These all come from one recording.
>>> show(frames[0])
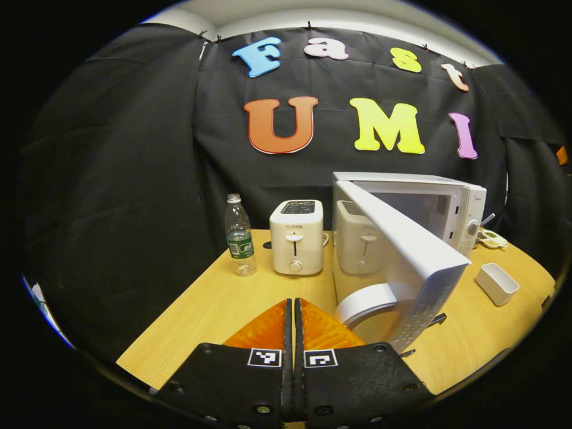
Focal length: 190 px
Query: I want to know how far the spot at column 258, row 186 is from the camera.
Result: I'd estimate 0.736 meters.
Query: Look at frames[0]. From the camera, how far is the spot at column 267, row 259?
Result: 0.499 meters or so.
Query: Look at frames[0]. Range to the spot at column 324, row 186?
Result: Looks like 0.712 meters.
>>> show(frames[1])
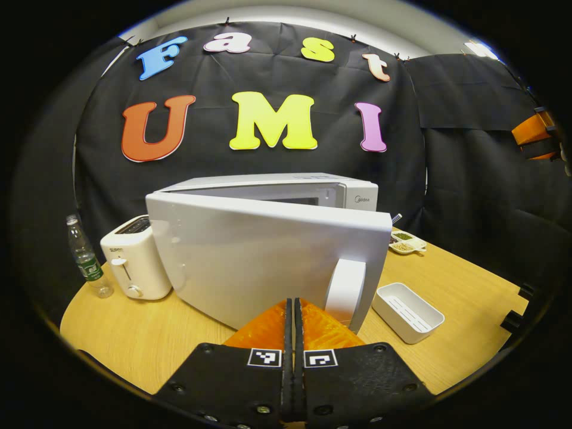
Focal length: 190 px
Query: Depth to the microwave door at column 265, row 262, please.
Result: 0.157 meters, roughly.
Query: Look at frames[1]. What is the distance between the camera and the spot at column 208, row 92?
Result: I'd estimate 0.531 meters.
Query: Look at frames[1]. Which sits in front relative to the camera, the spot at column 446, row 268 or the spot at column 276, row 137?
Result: The spot at column 446, row 268 is closer to the camera.
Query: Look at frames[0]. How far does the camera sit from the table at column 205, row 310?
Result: Roughly 0.308 meters from the viewpoint.
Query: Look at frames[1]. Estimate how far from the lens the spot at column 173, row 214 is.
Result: 0.194 meters or so.
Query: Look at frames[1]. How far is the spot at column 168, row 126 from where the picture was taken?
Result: The spot at column 168, row 126 sits about 0.514 meters away.
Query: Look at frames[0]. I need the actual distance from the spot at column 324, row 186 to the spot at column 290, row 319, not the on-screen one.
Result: ~0.656 meters
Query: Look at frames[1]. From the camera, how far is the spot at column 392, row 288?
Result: The camera is 0.300 meters from the spot at column 392, row 288.
